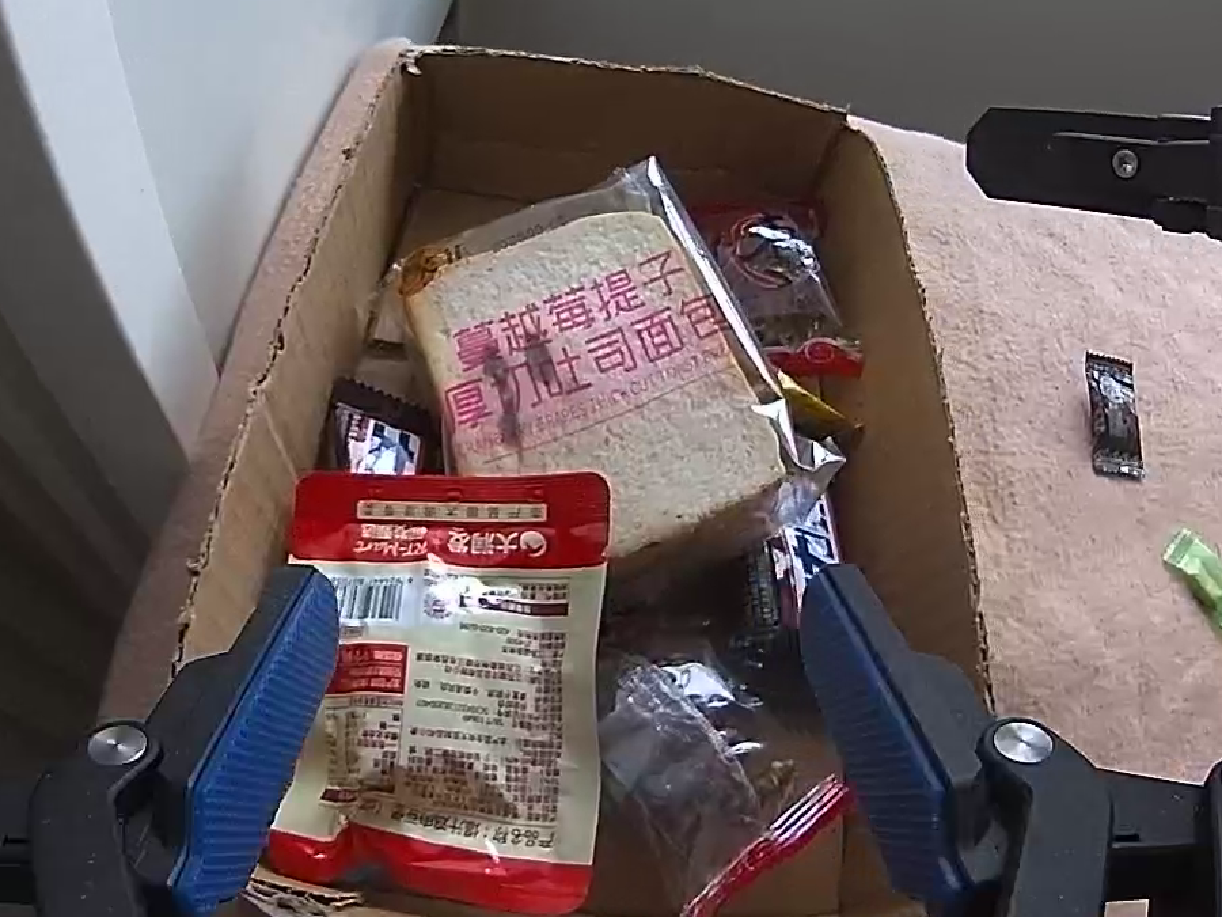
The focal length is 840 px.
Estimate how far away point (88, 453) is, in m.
0.244
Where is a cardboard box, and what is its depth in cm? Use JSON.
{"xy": [422, 132], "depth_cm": 29.3}
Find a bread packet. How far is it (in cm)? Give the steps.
Pixel: (581, 334)
Opposite edges: (464, 474), (738, 304)
Apparent span = √((738 - 464)² + (474 - 304)²) = 322 px
True span ≈ 8.3 cm
Depth = focal length × true span / apparent span = 840 × 8.3 / 322 = 21.7 cm
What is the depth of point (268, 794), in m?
0.082
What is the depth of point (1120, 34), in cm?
72.0
